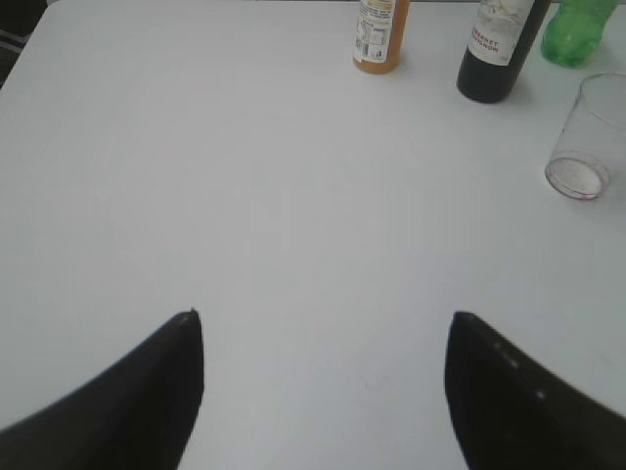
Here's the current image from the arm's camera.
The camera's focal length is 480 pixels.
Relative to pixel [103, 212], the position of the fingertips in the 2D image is lower.
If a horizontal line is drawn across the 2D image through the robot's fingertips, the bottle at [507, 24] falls above it.
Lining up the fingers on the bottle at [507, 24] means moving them 17.1cm to the right and 8.5cm up.
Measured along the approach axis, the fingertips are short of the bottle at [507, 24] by 37.9cm.
